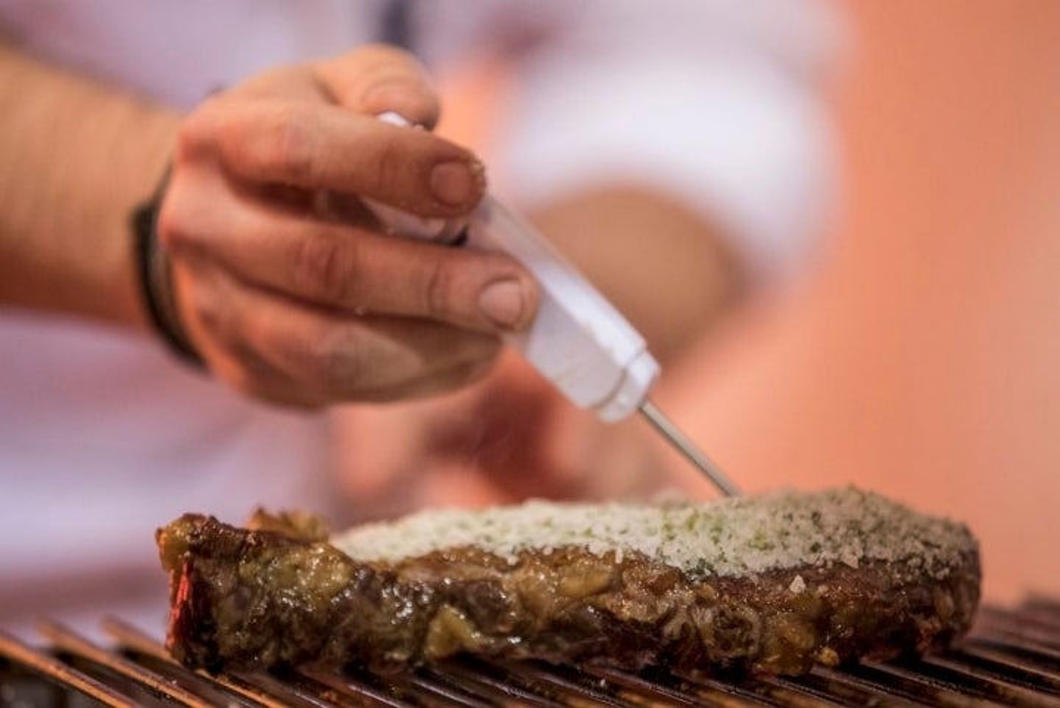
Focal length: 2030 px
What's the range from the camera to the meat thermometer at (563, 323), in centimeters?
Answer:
Its depth is about 53.3 cm.
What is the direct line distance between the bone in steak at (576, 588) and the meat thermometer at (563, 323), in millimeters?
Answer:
Roughly 76 mm.
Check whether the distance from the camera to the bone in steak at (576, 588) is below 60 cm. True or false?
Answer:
true
